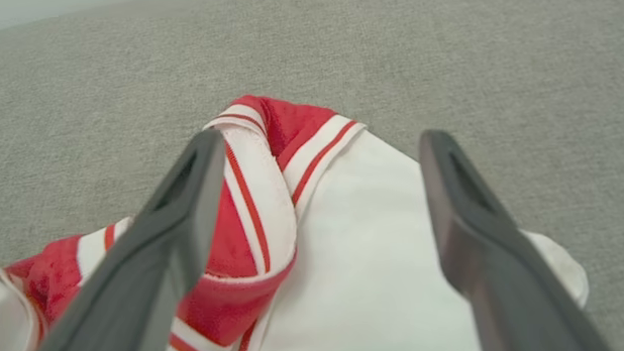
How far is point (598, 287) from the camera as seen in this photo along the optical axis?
187 mm

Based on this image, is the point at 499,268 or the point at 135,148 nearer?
the point at 499,268

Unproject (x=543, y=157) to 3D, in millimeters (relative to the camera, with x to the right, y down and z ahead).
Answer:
(106, -8, 226)

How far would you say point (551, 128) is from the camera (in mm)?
236

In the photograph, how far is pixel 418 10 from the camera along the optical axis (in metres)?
0.319

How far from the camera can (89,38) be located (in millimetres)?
393

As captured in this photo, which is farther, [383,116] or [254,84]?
[254,84]

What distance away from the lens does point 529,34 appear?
0.929 ft

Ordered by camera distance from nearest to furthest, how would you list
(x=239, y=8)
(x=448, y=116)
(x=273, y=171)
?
(x=273, y=171)
(x=448, y=116)
(x=239, y=8)

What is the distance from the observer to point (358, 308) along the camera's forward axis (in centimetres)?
19.8

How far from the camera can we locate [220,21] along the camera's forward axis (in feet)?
1.198

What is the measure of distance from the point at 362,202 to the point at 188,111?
130mm

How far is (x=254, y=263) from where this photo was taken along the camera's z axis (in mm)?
203

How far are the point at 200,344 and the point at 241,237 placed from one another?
0.044 m

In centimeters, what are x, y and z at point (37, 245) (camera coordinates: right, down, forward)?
(-13.7, 3.5, 25.1)

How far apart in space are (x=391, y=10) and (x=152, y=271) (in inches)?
11.43

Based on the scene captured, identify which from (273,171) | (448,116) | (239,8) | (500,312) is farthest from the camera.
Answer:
(239,8)

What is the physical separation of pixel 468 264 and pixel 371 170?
0.478ft

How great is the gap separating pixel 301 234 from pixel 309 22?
0.175 m

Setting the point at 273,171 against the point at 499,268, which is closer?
the point at 499,268

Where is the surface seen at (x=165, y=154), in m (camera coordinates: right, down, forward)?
(-0.081, -0.012, 0.274)

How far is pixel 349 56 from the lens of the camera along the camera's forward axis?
299 mm

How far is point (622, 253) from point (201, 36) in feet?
0.948
